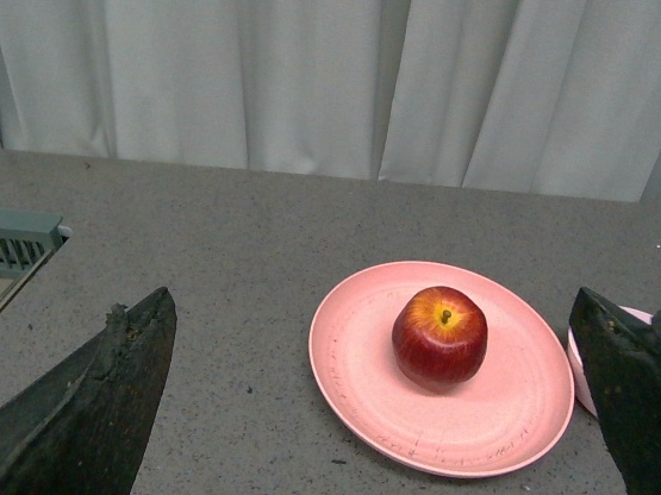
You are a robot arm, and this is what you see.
Is the apple less or more of a hazard to an arm working on the left side of the view than to one on the right?
Less
Should the camera pan right to bring the apple to the centre of the shot?
Yes
